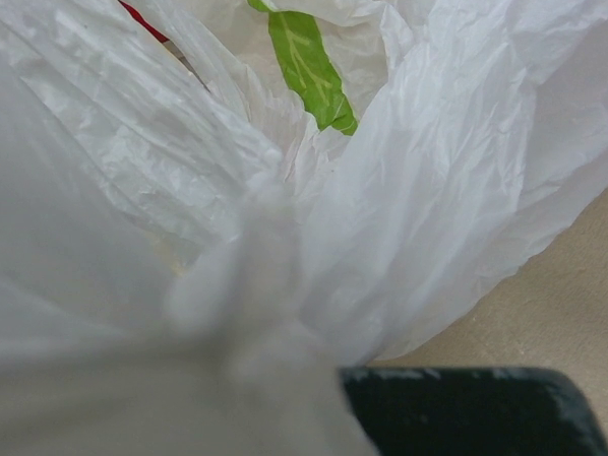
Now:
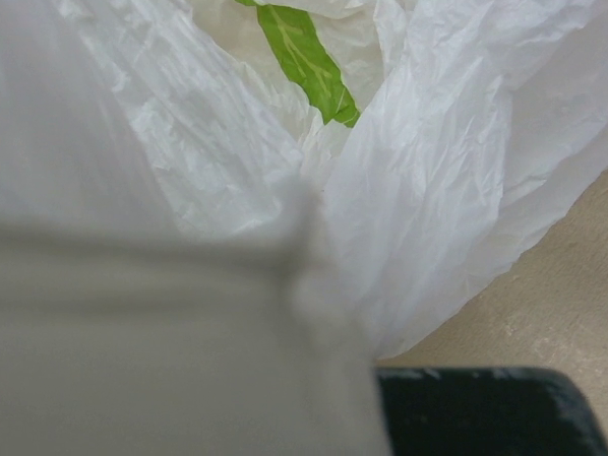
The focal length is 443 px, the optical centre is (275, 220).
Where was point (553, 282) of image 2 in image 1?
[563, 306]
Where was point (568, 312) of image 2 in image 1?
[577, 334]
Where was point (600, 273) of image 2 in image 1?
[607, 298]
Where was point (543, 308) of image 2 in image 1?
[554, 329]
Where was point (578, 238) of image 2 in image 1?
[586, 265]
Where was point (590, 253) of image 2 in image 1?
[598, 279]
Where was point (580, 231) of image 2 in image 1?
[588, 258]
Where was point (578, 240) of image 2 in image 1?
[586, 267]
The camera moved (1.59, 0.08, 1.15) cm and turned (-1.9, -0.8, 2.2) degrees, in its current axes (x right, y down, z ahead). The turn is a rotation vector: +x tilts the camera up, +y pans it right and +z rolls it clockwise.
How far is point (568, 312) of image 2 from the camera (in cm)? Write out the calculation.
In image 1: (577, 334)
Lens distortion: small
Corrected for the turn = (577, 334) rotated by (1.9, 0.8, -2.2) degrees = (588, 308)
Disparity in x = 588 - 568 = 20 px
Pixels from centre = 588 - 275 = 313 px
Depth = (focal length × move right - pixels from centre × move ahead) / disparity = (443 × 1.59 - 313 × 1.15) / 20 = (704.37 - 359.95) / 20 = 344.42 / 20 = 17.2 cm
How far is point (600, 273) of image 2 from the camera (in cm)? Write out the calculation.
In image 1: (607, 298)
Lens distortion: small
Corrected for the turn = (607, 298) rotated by (1.9, 0.8, -2.2) degrees = (618, 271)
Disparity in x = 618 - 600 = 18 px
Pixels from centre = 618 - 275 = 343 px
Depth = (focal length × move right - pixels from centre × move ahead) / disparity = (443 × 1.59 - 343 × 1.15) / 18 = (704.37 - 394.45) / 18 = 309.92 / 18 = 17.2 cm
